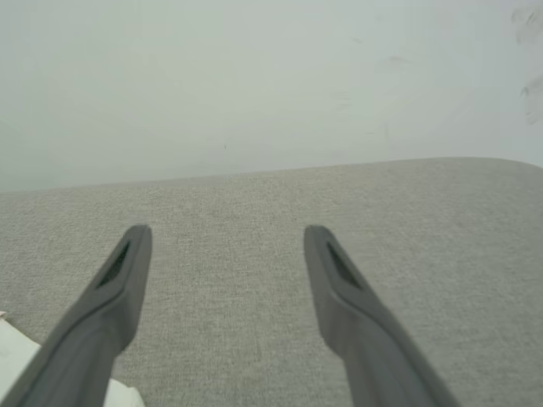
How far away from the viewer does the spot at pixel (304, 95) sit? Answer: Roughly 20.8in
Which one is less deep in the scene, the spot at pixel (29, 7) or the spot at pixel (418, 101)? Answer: The spot at pixel (29, 7)
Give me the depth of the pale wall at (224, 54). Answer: Roughly 19.3in
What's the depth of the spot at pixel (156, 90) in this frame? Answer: Roughly 19.6in
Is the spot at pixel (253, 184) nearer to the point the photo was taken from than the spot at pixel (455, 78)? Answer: Yes
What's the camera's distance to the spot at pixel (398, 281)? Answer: Roughly 9.6in
